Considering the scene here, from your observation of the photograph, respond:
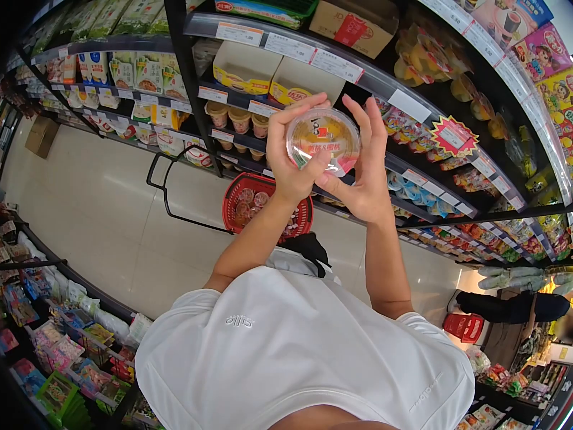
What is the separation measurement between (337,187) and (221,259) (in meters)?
0.253

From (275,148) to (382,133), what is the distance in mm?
126

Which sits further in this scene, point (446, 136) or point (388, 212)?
point (446, 136)

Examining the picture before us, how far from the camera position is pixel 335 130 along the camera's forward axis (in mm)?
253

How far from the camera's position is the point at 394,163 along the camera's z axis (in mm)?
613

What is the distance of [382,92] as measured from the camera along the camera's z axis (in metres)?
0.351

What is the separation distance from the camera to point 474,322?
142.0 centimetres

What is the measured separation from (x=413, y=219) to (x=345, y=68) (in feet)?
3.533

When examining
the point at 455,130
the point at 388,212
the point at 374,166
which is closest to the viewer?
the point at 374,166

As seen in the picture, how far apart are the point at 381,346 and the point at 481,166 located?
1.741 feet

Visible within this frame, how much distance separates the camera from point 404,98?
34.5 cm

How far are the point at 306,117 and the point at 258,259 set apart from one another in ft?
0.822

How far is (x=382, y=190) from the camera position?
249mm

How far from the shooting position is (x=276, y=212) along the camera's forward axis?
323 millimetres

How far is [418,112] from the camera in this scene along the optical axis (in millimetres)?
360

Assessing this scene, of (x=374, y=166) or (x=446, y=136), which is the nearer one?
(x=374, y=166)

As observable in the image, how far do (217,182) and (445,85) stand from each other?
52.76 inches

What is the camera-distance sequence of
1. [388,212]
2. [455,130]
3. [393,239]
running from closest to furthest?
[388,212] → [393,239] → [455,130]

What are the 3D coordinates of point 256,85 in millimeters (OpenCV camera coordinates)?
(-80, -321, 477)

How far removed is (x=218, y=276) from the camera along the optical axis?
1.277 feet

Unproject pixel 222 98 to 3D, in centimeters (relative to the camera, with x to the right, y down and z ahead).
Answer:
(-18.5, -32.3, 53.6)

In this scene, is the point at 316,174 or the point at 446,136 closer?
the point at 316,174

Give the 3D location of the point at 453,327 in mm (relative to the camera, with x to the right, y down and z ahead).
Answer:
(1607, 1122, 1476)
